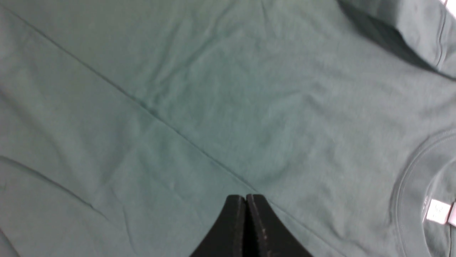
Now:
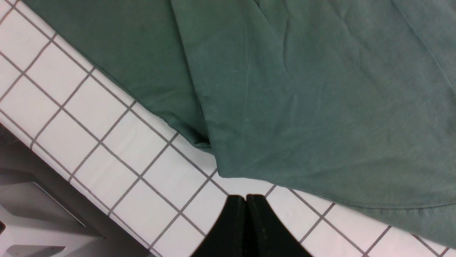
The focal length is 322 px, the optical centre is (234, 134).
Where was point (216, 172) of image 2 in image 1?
out of view
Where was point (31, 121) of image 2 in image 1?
out of view
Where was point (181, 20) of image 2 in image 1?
[20, 247]
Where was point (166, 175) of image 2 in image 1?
out of view
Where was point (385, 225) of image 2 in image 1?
out of view
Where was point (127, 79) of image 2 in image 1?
out of view
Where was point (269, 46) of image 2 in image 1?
[114, 240]
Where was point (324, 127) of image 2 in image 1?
out of view
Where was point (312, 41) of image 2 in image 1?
[153, 221]
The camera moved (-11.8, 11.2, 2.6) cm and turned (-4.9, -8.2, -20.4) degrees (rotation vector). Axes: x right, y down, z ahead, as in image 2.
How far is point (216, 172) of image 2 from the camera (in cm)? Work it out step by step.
Same point in image 1: out of view, so can't triangulate
Estimated depth ≈ 29.2 cm
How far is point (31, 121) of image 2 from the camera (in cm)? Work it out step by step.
Same point in image 1: out of view, so can't triangulate
Estimated depth ≈ 30.3 cm
